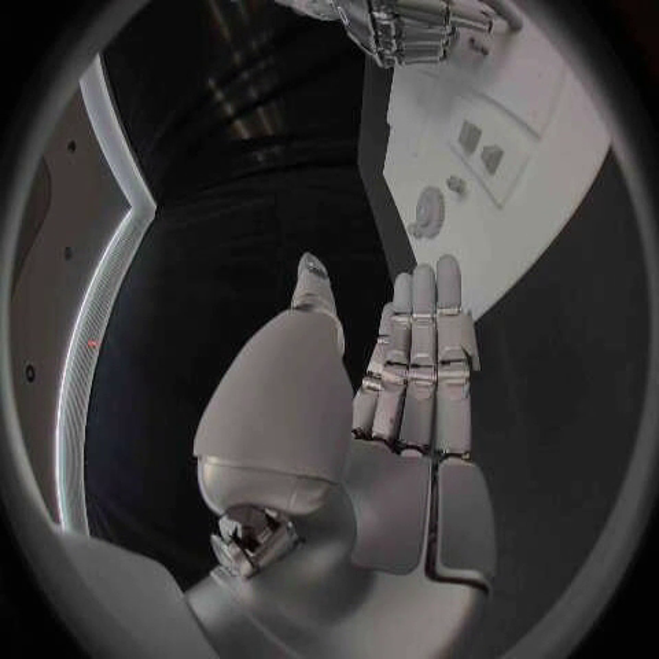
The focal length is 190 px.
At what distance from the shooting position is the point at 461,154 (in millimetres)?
145

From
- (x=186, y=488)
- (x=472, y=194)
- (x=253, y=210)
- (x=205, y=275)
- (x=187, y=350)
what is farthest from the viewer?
(x=253, y=210)

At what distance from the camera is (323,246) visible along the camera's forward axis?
3.204 ft

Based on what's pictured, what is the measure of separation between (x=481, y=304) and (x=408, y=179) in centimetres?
22.1

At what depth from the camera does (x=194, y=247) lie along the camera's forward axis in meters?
1.01

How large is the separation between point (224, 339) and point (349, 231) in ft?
2.66

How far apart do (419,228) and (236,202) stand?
1.39m

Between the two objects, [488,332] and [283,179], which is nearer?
[488,332]

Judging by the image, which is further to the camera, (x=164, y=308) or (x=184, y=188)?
(x=184, y=188)

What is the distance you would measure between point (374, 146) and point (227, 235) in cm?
101.0

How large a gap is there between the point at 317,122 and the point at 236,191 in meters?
0.74

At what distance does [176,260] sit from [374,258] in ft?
4.22

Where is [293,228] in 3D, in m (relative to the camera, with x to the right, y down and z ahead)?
(-0.230, -0.495, 1.028)

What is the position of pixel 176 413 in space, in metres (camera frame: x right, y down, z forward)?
(-0.725, 0.300, 0.668)

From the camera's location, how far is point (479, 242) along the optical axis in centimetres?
15.7

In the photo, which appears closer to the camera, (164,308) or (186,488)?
(186,488)

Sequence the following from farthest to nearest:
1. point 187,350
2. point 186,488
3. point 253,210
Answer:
1. point 253,210
2. point 187,350
3. point 186,488

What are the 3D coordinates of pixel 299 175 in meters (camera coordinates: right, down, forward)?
(-0.247, -0.974, 1.237)

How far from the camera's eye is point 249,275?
914mm

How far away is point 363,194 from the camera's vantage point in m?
1.12

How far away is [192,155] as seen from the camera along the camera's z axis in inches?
41.87

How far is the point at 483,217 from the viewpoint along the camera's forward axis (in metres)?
0.14

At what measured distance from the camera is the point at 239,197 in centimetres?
117.5
